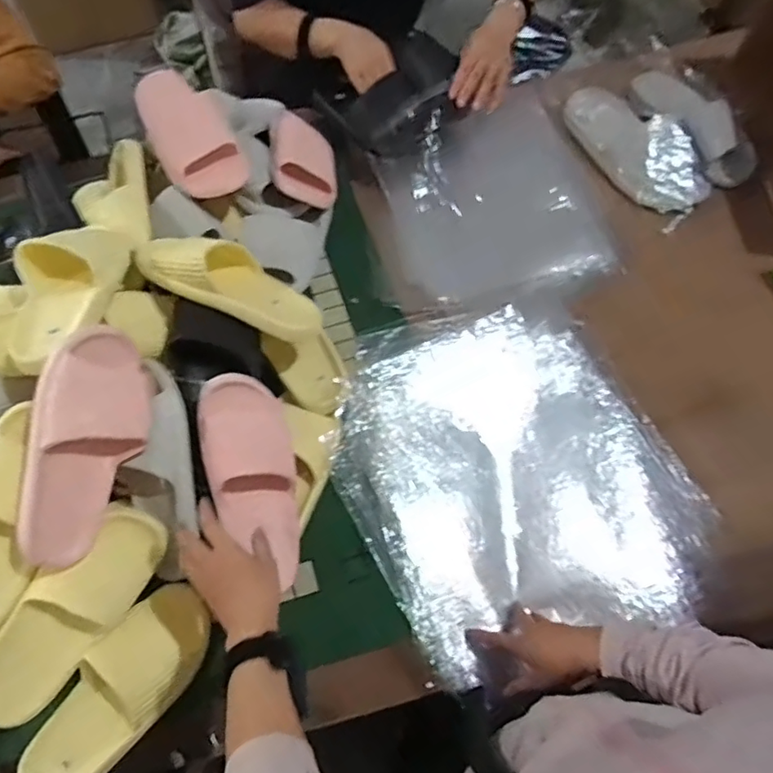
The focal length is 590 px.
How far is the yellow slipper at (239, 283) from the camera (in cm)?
76.1
